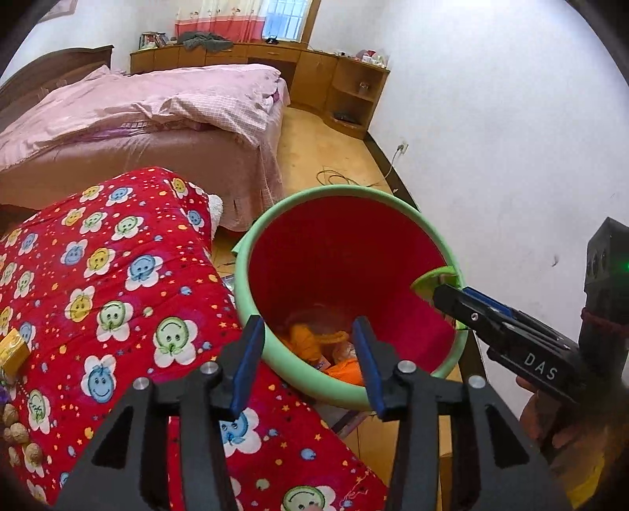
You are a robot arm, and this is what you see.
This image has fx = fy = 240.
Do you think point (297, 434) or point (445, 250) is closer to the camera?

The closer one is point (297, 434).

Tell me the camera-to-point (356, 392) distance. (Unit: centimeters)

Depth: 13.9 centimeters.

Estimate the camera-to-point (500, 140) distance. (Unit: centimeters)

Close to 67.8 centimeters.

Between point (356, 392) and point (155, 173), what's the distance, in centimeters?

About 35.1 centimeters.

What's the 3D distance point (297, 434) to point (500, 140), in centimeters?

About 113.9 centimeters.

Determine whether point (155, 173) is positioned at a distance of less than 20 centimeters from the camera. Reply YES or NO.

NO.

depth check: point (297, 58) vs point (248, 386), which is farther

Point (297, 58) is the more distant one.

